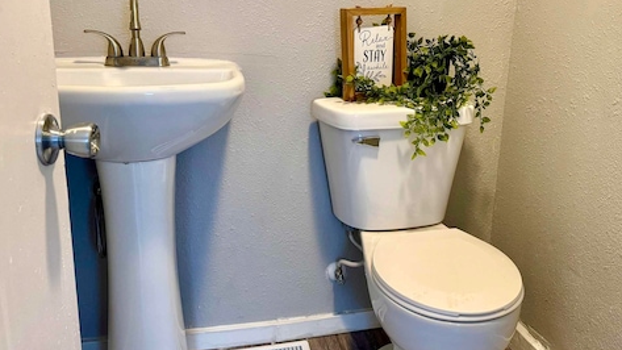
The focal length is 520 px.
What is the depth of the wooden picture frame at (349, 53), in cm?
139.8
